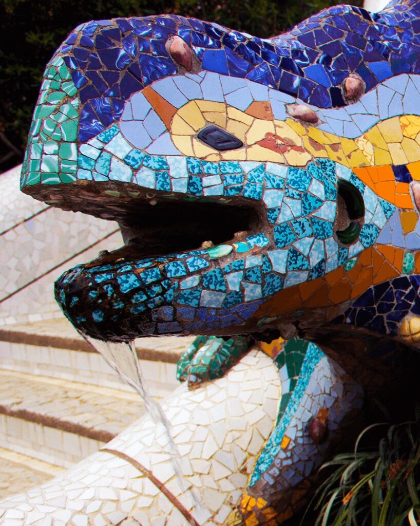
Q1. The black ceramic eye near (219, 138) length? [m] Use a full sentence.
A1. The overall length of the black ceramic eye near (219, 138) works out to 0.10 m.

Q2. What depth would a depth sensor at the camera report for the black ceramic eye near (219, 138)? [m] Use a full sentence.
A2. The photo places the black ceramic eye near (219, 138) at a depth of 2.36 m.

